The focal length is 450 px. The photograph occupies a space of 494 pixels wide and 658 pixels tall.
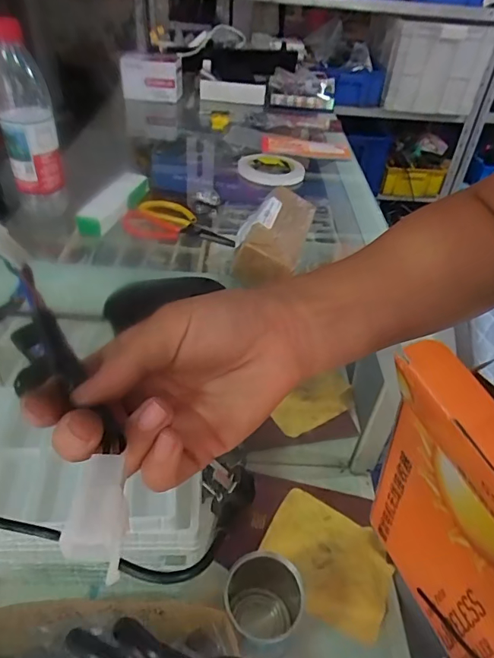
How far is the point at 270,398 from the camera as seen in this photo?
0.209 metres

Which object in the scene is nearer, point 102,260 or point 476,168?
point 102,260

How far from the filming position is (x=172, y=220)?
2.251 ft

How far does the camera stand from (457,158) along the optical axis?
79.79 inches

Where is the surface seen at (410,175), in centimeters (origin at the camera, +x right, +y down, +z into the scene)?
(73.8, -69.7, 205.9)

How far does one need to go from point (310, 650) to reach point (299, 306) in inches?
18.79

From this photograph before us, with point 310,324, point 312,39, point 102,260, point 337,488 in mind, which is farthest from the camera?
point 312,39

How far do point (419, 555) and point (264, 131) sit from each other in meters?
0.878

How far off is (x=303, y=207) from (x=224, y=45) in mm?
734

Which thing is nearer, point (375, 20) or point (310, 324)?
point (310, 324)

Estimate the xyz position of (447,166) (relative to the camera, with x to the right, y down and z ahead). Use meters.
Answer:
(0.918, -0.747, 2.084)

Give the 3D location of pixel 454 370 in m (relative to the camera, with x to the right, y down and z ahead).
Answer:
(0.083, 0.017, 0.181)

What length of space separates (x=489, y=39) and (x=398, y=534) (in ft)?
6.799

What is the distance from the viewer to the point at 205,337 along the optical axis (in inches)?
7.62

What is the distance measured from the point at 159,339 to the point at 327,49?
2109 mm

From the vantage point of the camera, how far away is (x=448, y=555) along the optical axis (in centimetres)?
23.1

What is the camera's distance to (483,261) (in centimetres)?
27.8

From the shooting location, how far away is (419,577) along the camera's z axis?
276 mm

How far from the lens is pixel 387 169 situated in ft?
6.703

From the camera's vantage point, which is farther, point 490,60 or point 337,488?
point 490,60

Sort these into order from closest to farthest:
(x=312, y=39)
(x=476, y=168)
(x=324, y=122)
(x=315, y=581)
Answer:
(x=315, y=581), (x=324, y=122), (x=312, y=39), (x=476, y=168)

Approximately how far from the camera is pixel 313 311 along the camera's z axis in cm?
23.1

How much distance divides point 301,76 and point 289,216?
28.14 inches
